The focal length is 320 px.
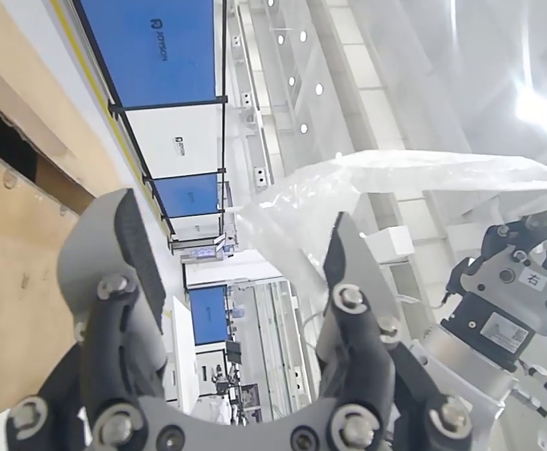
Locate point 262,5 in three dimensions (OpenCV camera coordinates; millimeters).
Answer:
(-226, -4901, 6856)

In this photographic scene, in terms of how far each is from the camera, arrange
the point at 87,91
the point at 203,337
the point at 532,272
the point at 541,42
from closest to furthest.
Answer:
1. the point at 532,272
2. the point at 87,91
3. the point at 541,42
4. the point at 203,337

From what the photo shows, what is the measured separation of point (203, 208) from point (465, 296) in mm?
5203

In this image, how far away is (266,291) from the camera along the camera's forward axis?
23.923ft

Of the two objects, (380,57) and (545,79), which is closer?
(545,79)

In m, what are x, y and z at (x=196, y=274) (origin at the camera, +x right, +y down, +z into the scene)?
(-1.616, 1.026, 6.621)

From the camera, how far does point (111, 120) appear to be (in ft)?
9.711

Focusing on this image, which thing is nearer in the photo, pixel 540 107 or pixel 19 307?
pixel 19 307

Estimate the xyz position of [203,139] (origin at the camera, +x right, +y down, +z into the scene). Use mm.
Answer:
(-819, -1013, 3682)

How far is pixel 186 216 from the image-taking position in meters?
5.412

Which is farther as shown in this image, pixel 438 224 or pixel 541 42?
pixel 438 224

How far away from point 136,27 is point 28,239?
2.706 m

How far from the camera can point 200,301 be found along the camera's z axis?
6565 mm

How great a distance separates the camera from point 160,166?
3967 mm

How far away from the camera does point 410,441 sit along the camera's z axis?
0.232 feet

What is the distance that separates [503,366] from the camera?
26.0 cm

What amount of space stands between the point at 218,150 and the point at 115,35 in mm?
1838

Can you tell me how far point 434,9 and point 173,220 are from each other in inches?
204.07

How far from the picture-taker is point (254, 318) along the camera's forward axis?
7.247 meters

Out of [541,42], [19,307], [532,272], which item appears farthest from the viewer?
[541,42]

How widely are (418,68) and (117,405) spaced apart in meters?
6.132

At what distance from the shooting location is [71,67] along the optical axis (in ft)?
6.785

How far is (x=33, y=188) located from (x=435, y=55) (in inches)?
233.88
